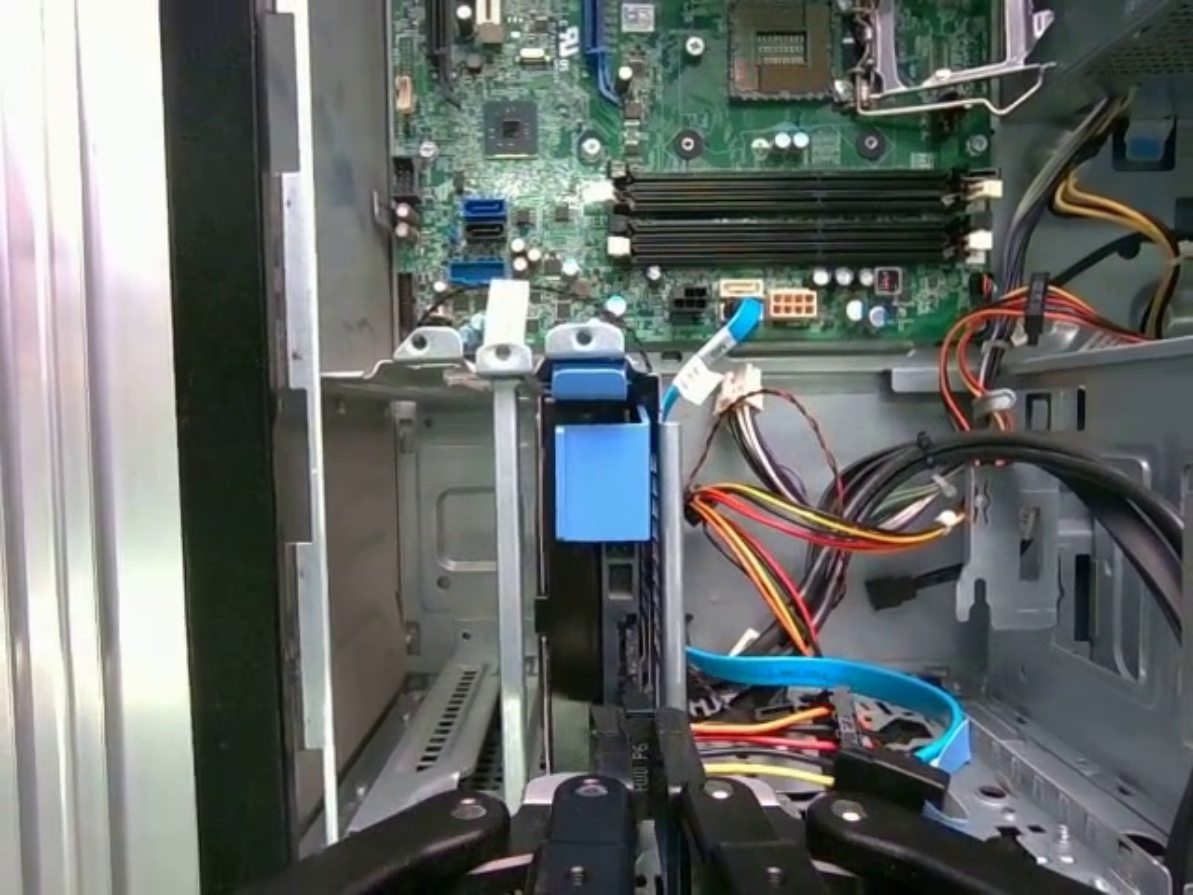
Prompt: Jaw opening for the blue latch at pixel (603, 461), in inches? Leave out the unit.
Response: 0.8

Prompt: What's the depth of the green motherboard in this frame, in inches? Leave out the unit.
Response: 11.8

